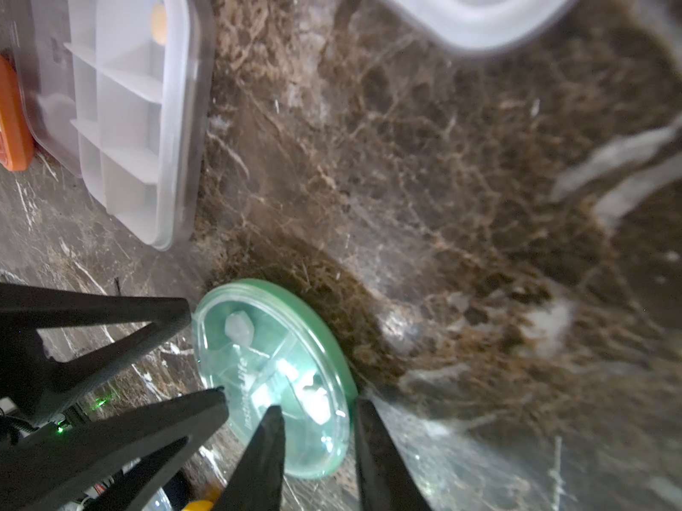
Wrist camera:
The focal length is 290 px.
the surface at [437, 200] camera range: 7.7 cm
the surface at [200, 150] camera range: 10.8 cm
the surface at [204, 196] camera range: 11.9 cm
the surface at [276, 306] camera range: 9.3 cm
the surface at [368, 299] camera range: 9.6 cm
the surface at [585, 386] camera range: 7.4 cm
